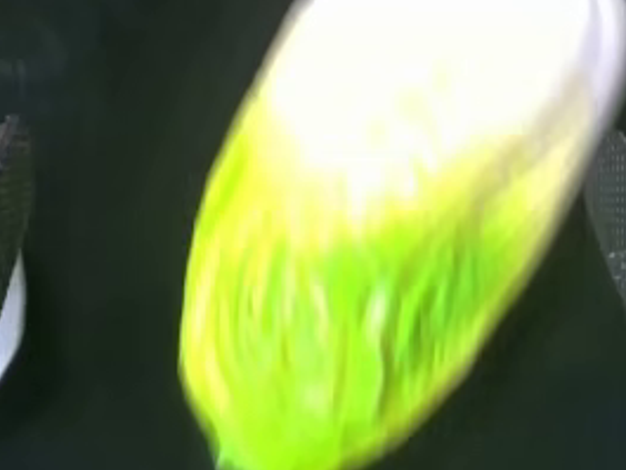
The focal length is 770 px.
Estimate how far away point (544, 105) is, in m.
0.18
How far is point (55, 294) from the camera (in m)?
0.26
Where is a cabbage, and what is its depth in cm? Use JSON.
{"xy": [412, 161], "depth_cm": 17.7}
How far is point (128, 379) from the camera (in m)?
0.25
